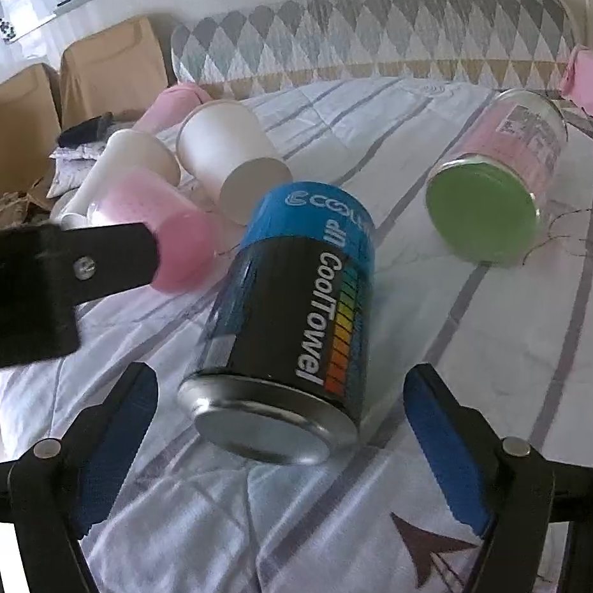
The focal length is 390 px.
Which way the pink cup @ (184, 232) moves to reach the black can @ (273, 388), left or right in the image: right.
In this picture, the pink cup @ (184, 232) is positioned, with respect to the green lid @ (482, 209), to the left.
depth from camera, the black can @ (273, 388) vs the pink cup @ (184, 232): closer
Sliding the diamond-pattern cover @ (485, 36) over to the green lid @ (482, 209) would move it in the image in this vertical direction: down.
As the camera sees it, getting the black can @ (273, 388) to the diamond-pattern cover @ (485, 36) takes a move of 28.5 inches to the right, 33.1 inches up and 37.4 inches forward.
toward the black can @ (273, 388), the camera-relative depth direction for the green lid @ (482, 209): closer
